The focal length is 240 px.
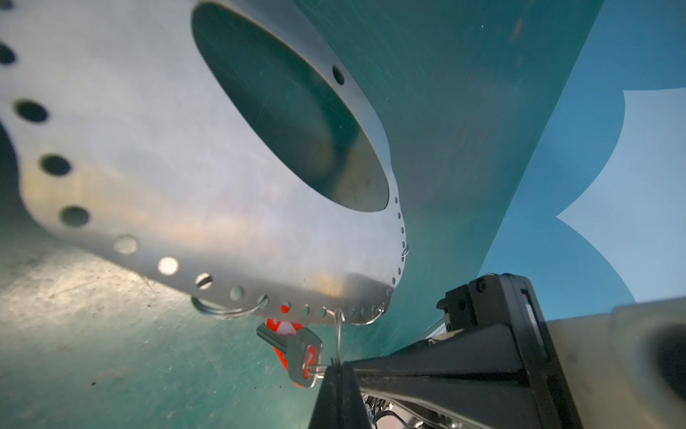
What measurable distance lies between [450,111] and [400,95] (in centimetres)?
7.4

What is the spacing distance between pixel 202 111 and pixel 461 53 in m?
0.207

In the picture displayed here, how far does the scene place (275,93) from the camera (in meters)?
0.109

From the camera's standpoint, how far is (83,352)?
0.328 feet

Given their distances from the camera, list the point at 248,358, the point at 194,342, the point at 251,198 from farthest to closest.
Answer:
the point at 248,358 > the point at 194,342 > the point at 251,198

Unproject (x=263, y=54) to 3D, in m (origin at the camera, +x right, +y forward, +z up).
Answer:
(-0.031, 0.099, 0.071)

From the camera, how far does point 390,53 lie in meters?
0.143

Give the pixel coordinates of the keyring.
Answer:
(309, 358)

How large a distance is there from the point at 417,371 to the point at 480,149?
0.270 metres

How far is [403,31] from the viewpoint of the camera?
0.142m

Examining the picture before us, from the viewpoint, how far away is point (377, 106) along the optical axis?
0.152 meters

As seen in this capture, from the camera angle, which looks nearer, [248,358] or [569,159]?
[248,358]

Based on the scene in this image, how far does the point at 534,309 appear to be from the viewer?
0.126m

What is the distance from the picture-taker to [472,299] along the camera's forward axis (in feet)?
0.458

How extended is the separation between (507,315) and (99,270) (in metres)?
0.180

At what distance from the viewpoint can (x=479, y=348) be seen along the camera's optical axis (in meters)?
0.115

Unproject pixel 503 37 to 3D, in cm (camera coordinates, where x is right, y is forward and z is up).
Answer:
(15.1, 21.8, 17.0)

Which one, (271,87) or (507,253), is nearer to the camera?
(271,87)
